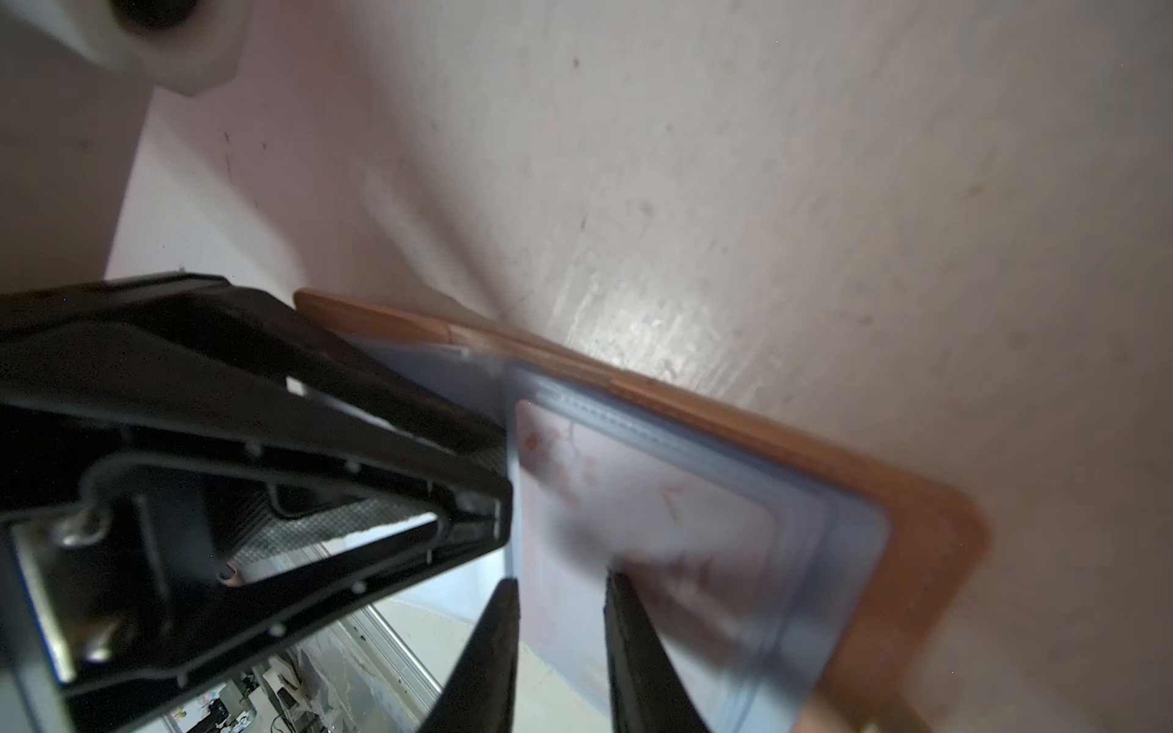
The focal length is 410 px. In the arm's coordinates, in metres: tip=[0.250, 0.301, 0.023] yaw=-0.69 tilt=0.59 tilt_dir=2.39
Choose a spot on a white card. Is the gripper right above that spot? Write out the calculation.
White card: pixel (654, 507)
Spot straight below the gripper: (593, 566)
Error right in the image ≈ 0.014 m
Error up in the image ≈ 0.024 m
Image right, in the arm's axes = (cos(yaw), sin(yaw)) = (cos(-0.69), sin(-0.69)) = (0.771, -0.637)
Image up, in the arm's axes = (-sin(yaw), cos(yaw)) = (0.637, 0.771)
Move = error right × image right + error up × image up = 0.014 × (0.771, -0.637) + 0.024 × (0.637, 0.771) = (0.026, 0.010) m
Goal = tip + move = (0.250, 0.301) + (0.026, 0.010) = (0.276, 0.311) m
Distance to move = √(0.026² + 0.010²) = 0.028 m
Lined up (within 0.02 m)? 0.028 ≥ 0.02, so no
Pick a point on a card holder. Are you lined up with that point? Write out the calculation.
Card holder: pixel (920, 540)
Spot straight below the gripper: (593, 566)
Error right in the image ≈ 0.055 m
Error up in the image ≈ 0.037 m
Image right, in the arm's axes = (cos(yaw), sin(yaw)) = (cos(-0.69), sin(-0.69)) = (0.771, -0.637)
Image up, in the arm's axes = (-sin(yaw), cos(yaw)) = (0.637, 0.771)
Move = error right × image right + error up × image up = 0.055 × (0.771, -0.637) + 0.037 × (0.637, 0.771) = (0.066, -0.007) m
Goal = tip + move = (0.250, 0.301) + (0.066, -0.007) = (0.316, 0.294) m
Distance to move = √(0.066² + (-0.007)²) = 0.066 m
Lined up (within 0.02 m)? 0.066 ≥ 0.02, so no
